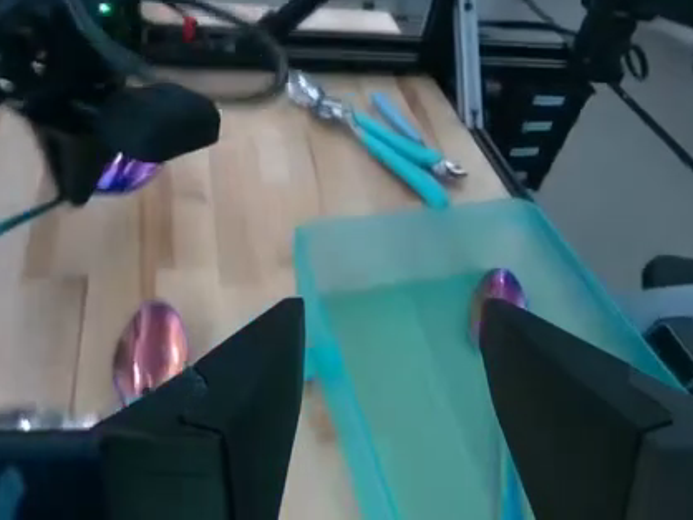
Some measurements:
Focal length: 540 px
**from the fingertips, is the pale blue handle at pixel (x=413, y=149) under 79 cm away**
Yes.

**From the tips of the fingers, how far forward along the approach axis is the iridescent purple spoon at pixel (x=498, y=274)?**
25.0 cm.

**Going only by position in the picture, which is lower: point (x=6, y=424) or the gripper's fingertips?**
Point (x=6, y=424).

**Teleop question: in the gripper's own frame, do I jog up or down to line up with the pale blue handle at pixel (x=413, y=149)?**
Down.

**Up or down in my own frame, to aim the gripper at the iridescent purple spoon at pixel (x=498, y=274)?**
Down.

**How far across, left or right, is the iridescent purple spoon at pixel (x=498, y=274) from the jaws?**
9.6 cm right.

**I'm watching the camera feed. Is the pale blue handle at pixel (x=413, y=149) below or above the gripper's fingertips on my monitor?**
Above.

